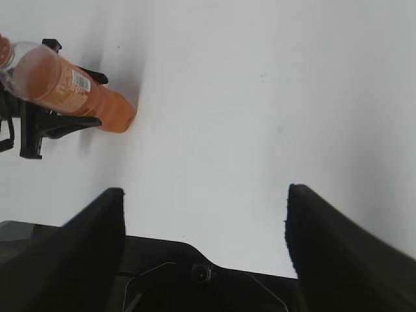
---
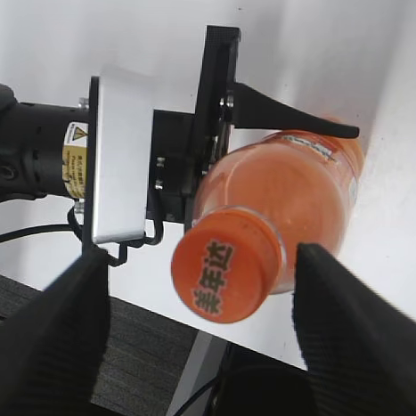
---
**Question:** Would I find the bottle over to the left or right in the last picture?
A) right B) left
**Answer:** A

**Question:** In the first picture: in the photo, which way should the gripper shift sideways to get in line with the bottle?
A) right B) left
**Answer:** B

